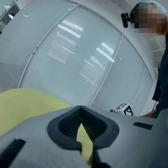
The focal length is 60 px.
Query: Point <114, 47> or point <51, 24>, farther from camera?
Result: point <114, 47>
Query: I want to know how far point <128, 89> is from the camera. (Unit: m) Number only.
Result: 1.11
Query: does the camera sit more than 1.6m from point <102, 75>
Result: no
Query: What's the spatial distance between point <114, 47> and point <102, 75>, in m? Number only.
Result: 0.58
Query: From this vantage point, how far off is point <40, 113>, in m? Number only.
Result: 0.38
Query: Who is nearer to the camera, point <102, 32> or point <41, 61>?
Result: point <41, 61>
